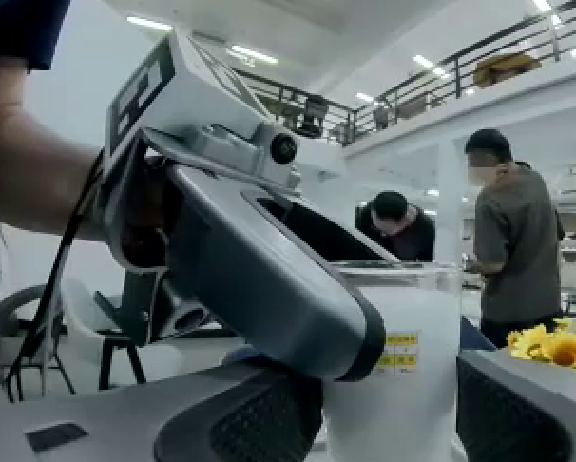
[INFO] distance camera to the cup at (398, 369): 7.8 cm
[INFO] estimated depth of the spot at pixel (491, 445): 5.8 cm
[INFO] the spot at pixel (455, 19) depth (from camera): 322.0 cm
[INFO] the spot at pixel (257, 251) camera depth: 8.2 cm
